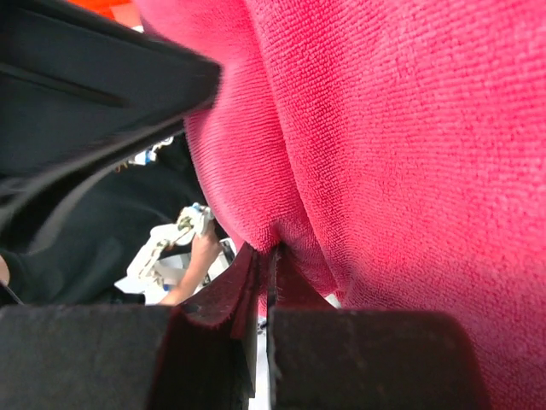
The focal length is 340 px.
Operator: How far is the spot at pixel (489, 130) from where the picture was taken, in millimetres?
Robot: 64
Operator: Tell me the distance from the viewpoint to the spot at pixel (394, 120). I need it in millimetres.
Robot: 81
Operator: Which is farther away in this picture, the spot at pixel (351, 73) or the spot at pixel (229, 135)?
Robot: spot at pixel (229, 135)
Operator: From the camera, how far is the spot at pixel (222, 103), in millimetres?
Robot: 119
Operator: depth of the spot at pixel (130, 133)
I need it in millimetres.
Robot: 111
